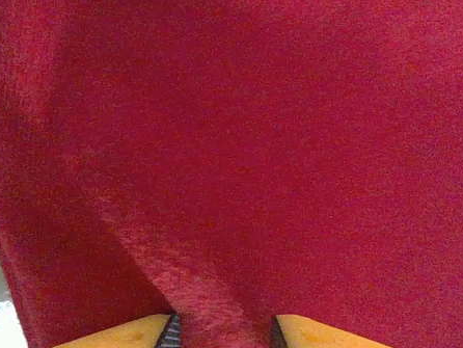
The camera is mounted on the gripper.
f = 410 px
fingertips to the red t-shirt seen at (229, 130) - Right 1 millimeter / up 34 millimeters / forward 25 millimeters.
